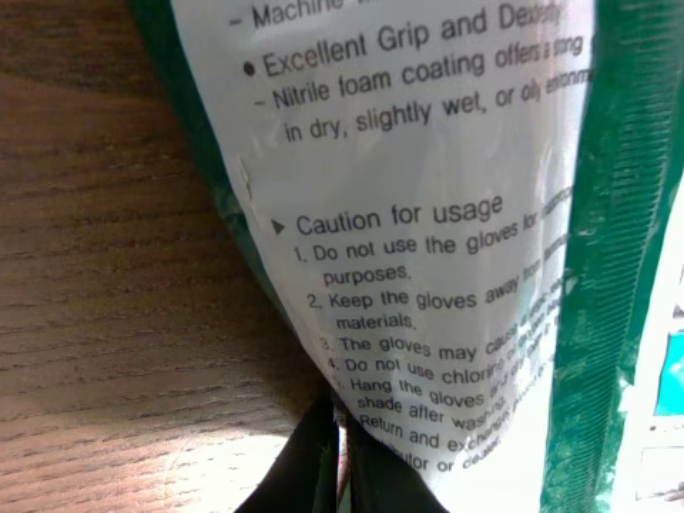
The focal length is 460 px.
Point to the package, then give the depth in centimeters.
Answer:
[449,213], 6.0 centimeters

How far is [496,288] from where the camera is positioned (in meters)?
0.065

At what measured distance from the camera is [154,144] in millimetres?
64

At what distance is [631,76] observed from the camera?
0.234ft

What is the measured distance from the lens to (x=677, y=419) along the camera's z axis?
0.352 feet

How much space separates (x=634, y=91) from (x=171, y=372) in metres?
0.088

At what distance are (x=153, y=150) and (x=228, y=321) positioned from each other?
3.0 cm

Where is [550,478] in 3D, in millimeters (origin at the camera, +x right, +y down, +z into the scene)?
(47, 50, 104)

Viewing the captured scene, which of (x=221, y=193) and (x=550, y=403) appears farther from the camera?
(x=550, y=403)

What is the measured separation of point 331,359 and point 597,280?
1.98 inches

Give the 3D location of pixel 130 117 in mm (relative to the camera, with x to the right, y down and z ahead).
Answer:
(-29, -19, 62)

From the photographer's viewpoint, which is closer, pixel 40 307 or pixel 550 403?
pixel 40 307

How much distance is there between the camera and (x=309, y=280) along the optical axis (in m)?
0.066

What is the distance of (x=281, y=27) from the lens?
0.053m

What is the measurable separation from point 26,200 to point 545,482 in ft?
0.374

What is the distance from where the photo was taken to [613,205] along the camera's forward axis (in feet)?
0.255

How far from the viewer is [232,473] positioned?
0.302 ft
